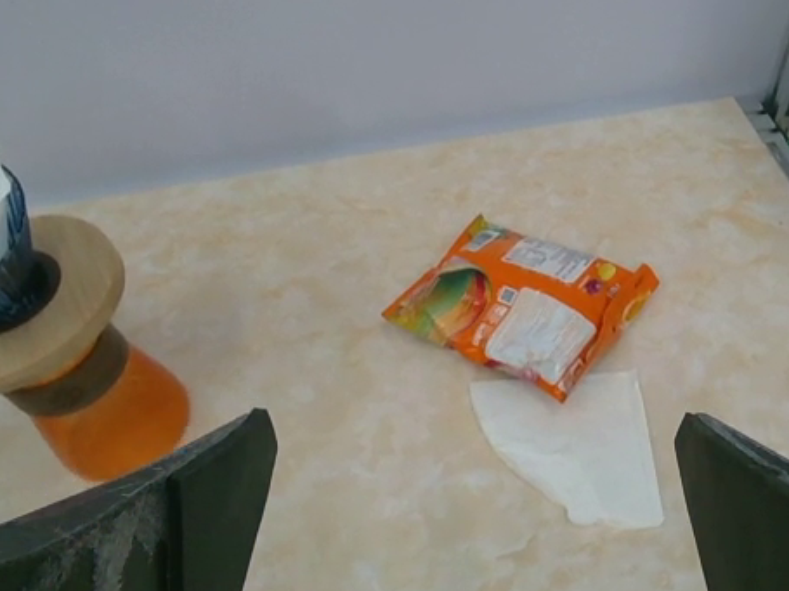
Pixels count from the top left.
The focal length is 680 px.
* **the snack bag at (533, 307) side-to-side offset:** right 3 cm
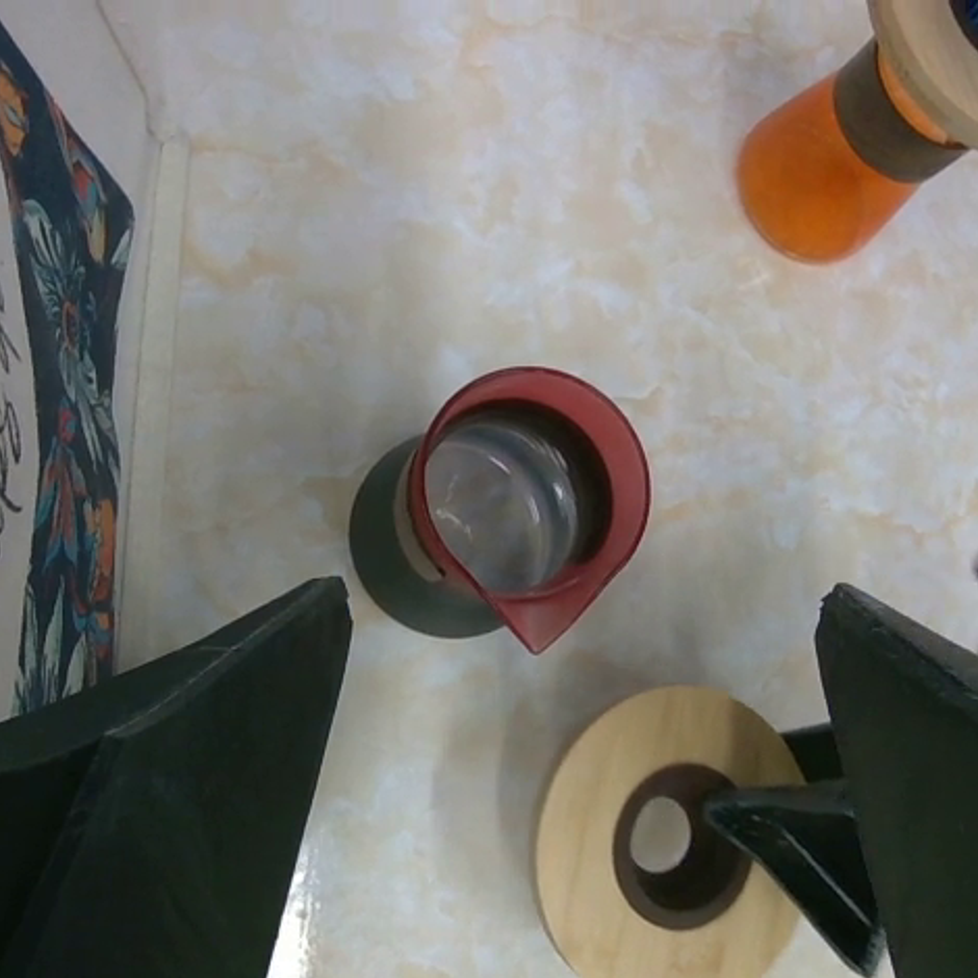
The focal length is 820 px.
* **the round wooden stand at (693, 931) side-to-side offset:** right 5 cm
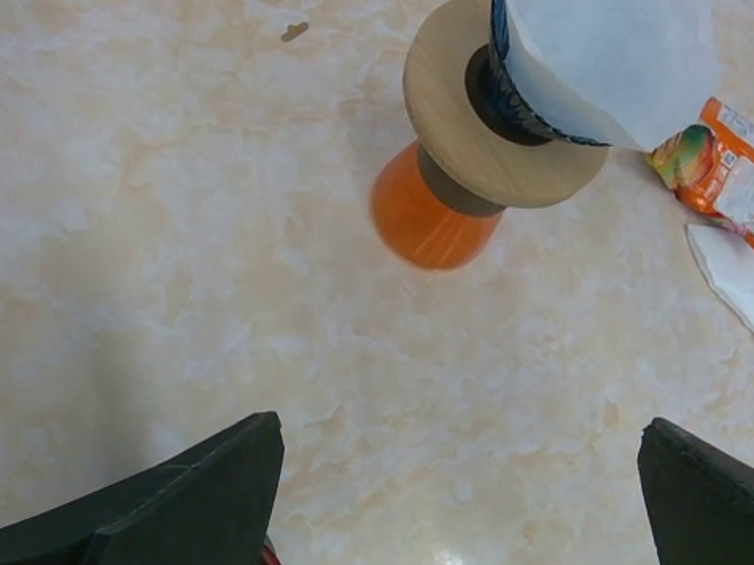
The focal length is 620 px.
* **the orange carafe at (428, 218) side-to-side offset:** left 2 cm
